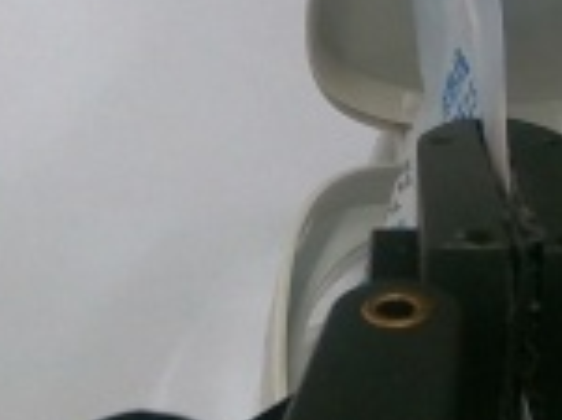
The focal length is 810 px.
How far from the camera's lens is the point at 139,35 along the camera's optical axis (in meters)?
0.317

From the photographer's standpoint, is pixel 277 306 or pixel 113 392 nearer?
pixel 277 306

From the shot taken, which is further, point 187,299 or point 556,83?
point 187,299

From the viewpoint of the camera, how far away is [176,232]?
0.924 ft

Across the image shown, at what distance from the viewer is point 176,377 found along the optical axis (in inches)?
10.22

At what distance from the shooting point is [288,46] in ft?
1.052

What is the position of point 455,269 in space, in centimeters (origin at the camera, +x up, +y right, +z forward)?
(-0.6, 1.9, 8.4)

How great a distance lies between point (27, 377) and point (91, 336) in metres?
0.021

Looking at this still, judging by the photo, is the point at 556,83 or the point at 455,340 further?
the point at 556,83

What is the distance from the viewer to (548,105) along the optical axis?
177 mm

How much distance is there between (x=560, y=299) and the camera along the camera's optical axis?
83mm

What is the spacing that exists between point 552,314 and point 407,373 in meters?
0.024

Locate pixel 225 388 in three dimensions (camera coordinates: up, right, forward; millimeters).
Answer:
(-55, -16, 259)

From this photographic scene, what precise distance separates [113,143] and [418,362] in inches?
9.39

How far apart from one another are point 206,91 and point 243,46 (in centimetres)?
2.6

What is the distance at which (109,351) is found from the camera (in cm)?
26.2

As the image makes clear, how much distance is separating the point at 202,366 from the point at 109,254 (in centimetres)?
4.8

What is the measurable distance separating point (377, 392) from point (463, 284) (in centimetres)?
2.2

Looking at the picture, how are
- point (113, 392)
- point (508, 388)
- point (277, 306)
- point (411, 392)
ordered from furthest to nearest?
point (113, 392), point (277, 306), point (508, 388), point (411, 392)

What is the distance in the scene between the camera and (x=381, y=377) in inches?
2.70

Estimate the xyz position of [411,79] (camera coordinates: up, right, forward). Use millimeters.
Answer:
(28, 28, 173)

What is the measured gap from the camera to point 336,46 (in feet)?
0.539

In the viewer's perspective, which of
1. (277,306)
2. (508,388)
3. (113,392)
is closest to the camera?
(508,388)
